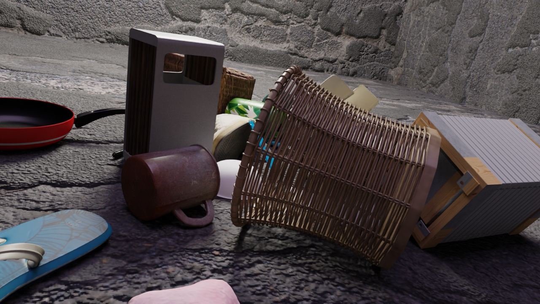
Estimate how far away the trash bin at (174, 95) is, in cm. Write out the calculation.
Opposite edges: (161, 31), (161, 151)
Real size across the view ~ 20.5 cm
Apparent size = 151 - 31 = 120 px
Focal length ~ 390 px
Distance from the camera = focal length * real size / apparent size = 390 * 20.5 / 120 = 66.6 cm
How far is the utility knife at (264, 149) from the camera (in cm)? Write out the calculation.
Opposite edges: (250, 119), (262, 175)
Real size across the view ~ 10.5 cm
Apparent size = sqrt((262 - 250)**2 + (175 - 119)**2) = 57 px
Distance from the camera = focal length * real size / apparent size = 390 * 10.5 / 57 = 71.8 cm
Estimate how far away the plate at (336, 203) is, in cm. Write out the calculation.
Opposite edges: (295, 213), (384, 209)
Real size across the view ~ 15.7 cm
Apparent size = sqrt((384 - 295)**2 + (213 - 209)**2) = 89 px
Distance from the camera = focal length * real size / apparent size = 390 * 15.7 / 89 = 68.8 cm
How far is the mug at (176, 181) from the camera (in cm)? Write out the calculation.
Opposite edges: (120, 183), (220, 183)
Real size across the view ~ 13.6 cm
Apparent size = 220 - 120 = 100 px
Distance from the camera = focal length * real size / apparent size = 390 * 13.6 / 100 = 53.0 cm
